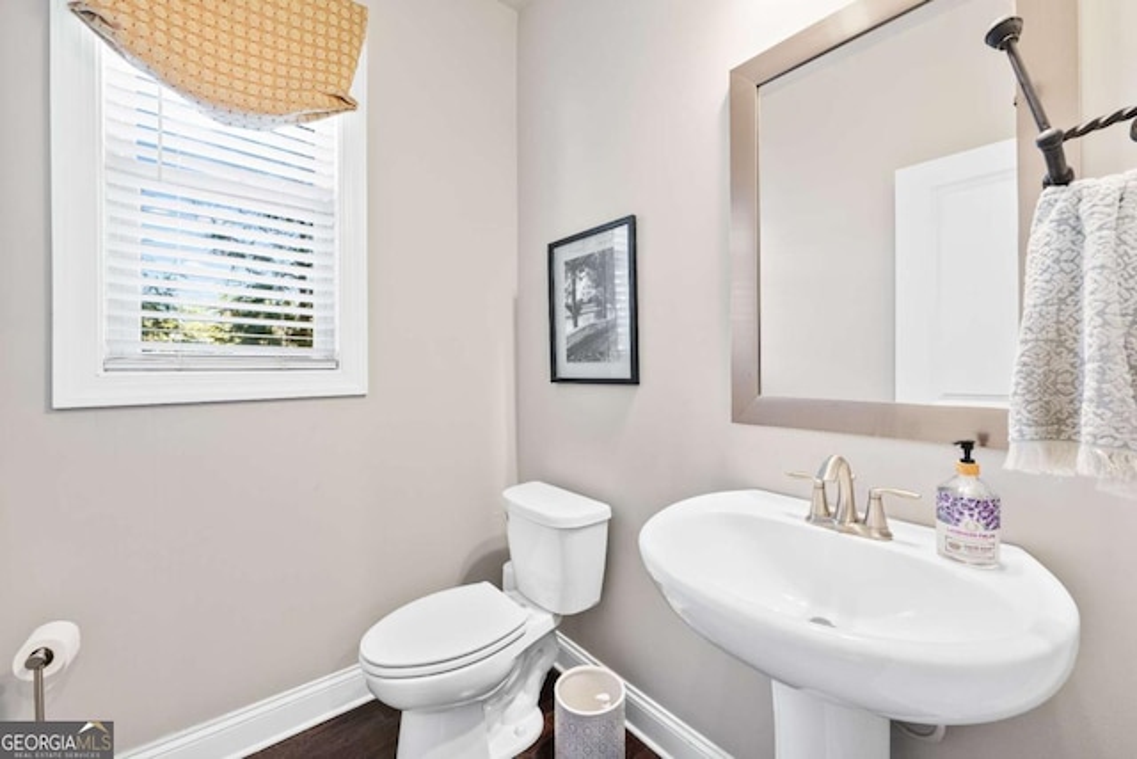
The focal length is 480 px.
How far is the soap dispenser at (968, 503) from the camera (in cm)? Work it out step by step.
Edges: (970, 439), (969, 565)
Physical size ≈ 19.8 cm
Apparent size = √((970 − 969)² + (565 − 439)²) = 126 px
Distance from the camera = focal length × physical size / apparent size = 480 × 19.8 / 126 = 75.4 cm
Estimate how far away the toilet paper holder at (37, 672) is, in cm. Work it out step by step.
Edges: (45, 647), (35, 721)
Physical size ≈ 16.5 cm
Apparent size = √((45 − 35)² + (721 − 647)²) = 75 px
Distance from the camera = focal length × physical size / apparent size = 480 × 16.5 / 75 = 105.6 cm
